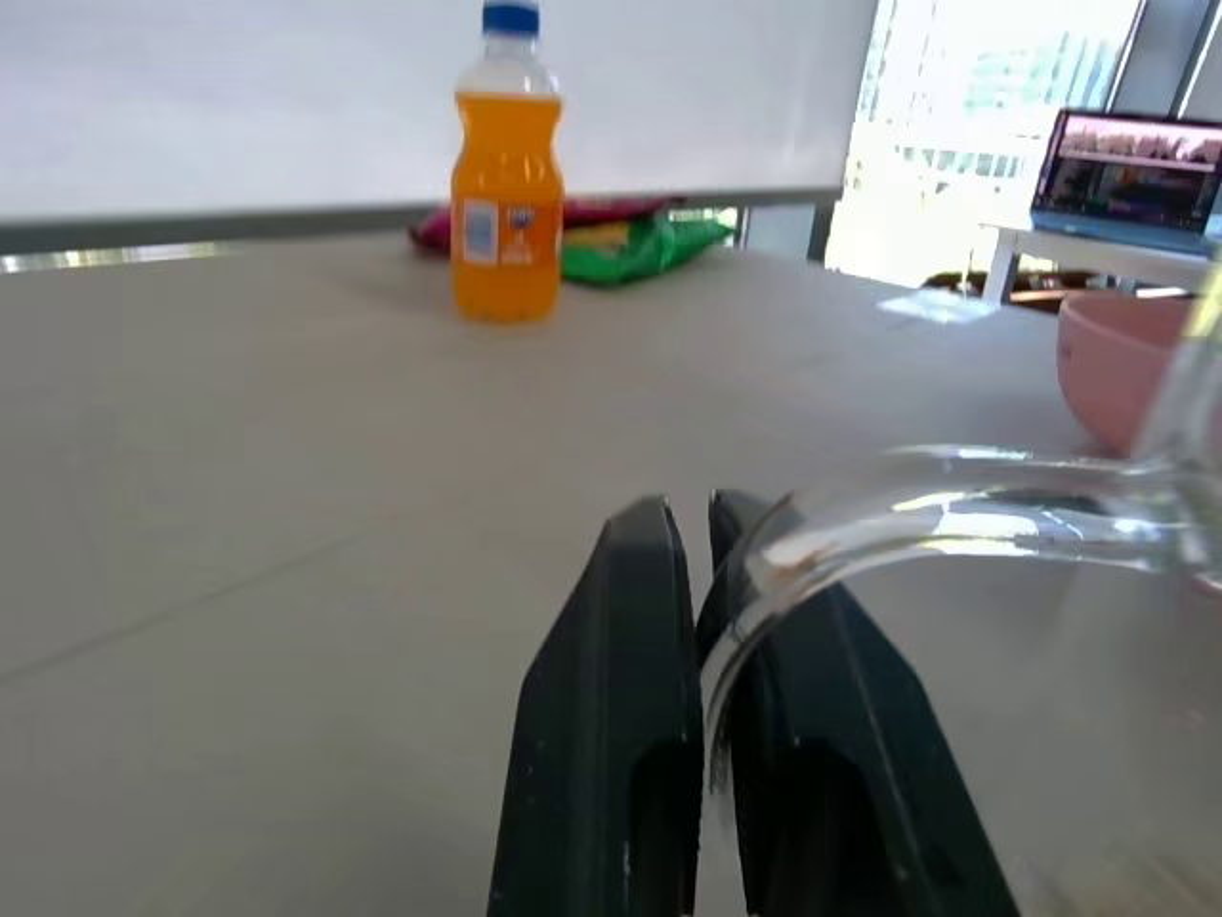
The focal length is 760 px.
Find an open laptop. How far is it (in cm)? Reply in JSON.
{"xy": [1142, 170], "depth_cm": 115.7}
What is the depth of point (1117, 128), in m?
1.153
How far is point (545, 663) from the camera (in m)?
0.070
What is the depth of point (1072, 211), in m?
1.226
